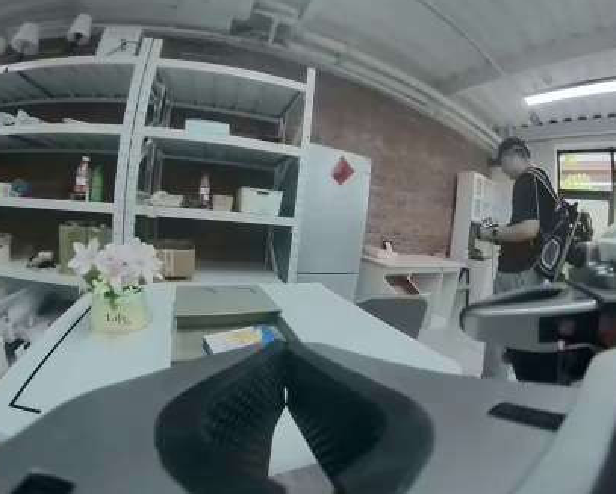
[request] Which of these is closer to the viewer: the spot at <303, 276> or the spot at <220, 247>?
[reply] The spot at <303, 276> is closest.
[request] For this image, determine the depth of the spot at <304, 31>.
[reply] 1.39 meters.
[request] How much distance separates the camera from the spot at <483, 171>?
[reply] It's roughly 3.37 meters from the lens.
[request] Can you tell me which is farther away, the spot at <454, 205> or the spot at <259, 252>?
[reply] The farther one is the spot at <454, 205>.
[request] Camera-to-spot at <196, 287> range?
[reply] About 0.57 meters from the camera.
